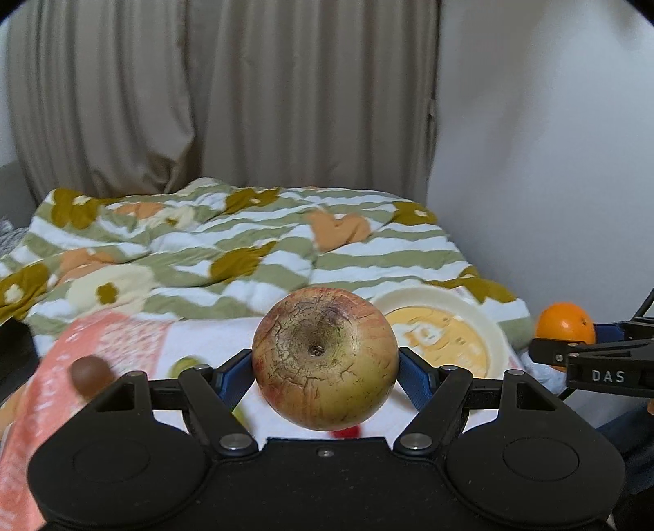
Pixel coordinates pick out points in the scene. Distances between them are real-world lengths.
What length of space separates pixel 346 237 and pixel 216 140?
0.798 m

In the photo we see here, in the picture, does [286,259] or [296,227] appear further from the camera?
[296,227]

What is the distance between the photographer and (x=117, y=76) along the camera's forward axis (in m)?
0.837

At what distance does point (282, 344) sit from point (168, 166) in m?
1.358

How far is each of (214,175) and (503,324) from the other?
1324 mm

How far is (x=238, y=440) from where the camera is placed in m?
0.061

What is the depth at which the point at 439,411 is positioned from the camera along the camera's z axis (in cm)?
7.5

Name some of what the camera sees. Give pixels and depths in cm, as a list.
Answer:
- brown round fruit [88, 374]: 26.5 cm
- yellow-red apple [325, 360]: 12.0 cm
- bowl [486, 315]: 38.5 cm

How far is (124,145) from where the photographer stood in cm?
103.1

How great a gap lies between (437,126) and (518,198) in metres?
0.595

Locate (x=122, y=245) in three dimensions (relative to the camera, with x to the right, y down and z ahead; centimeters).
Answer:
(-65.6, -12.5, 82.3)

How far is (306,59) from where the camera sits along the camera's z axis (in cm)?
104.4

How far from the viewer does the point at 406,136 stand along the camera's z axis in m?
1.327

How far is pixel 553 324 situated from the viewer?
0.174 m

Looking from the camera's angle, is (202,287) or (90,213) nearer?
(202,287)

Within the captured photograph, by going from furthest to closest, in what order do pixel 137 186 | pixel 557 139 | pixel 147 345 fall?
pixel 137 186
pixel 557 139
pixel 147 345

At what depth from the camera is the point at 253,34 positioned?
95.1cm

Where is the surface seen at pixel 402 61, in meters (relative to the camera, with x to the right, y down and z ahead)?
(0.346, -1.010, 1.079)
